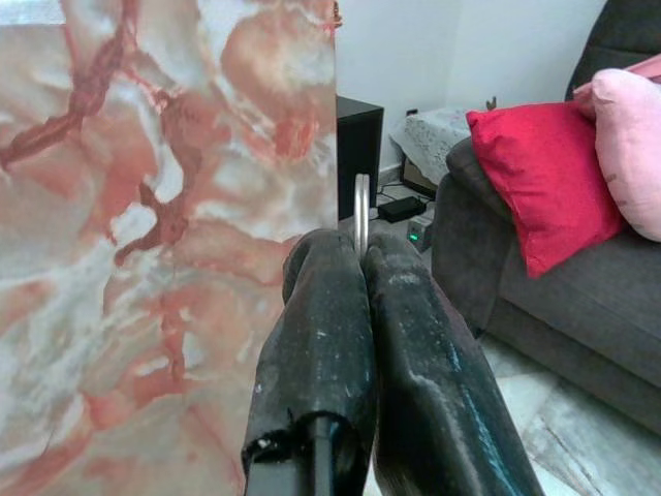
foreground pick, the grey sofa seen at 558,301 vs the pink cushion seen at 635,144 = pink cushion
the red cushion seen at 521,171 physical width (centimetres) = 17.8
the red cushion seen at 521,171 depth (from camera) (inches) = 29.3
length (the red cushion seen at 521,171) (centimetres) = 29.1
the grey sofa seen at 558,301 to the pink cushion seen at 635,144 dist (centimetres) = 30.1
